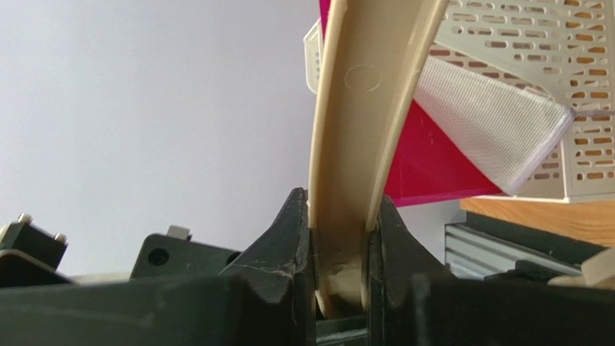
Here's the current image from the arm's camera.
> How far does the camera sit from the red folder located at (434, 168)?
I'd estimate 0.520 m.
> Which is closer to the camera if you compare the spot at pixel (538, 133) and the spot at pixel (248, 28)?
The spot at pixel (538, 133) is closer.
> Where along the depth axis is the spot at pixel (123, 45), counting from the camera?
Close to 0.698 m.
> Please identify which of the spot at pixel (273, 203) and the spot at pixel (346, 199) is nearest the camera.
I'd say the spot at pixel (346, 199).
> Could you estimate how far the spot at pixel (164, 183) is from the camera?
Looks like 0.726 m.
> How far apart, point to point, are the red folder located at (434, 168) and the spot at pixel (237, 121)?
About 0.350 m, straight-line.
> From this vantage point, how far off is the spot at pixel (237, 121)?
About 0.742 m.
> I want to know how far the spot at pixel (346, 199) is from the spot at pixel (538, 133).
Approximately 0.412 m.
